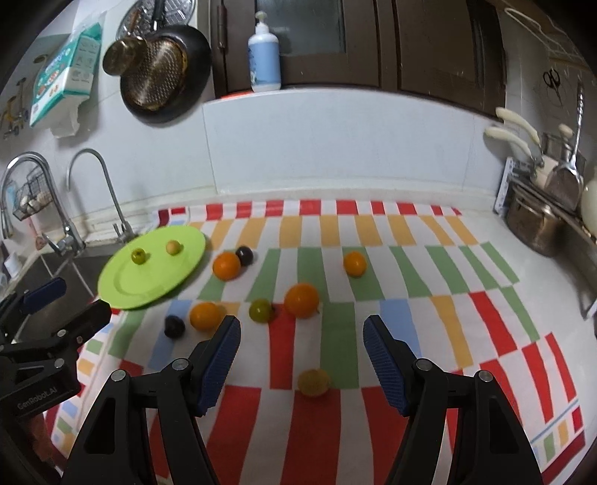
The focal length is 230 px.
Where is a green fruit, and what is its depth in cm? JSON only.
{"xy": [260, 310], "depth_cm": 24.4}
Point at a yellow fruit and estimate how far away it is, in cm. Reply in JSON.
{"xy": [313, 381], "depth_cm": 17.6}
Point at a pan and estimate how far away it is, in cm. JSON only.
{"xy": [164, 82], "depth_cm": 27.8}
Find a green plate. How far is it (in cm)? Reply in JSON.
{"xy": [123, 276], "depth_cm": 31.9}
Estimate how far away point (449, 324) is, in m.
0.230
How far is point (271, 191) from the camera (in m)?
0.465
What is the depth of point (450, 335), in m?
0.217
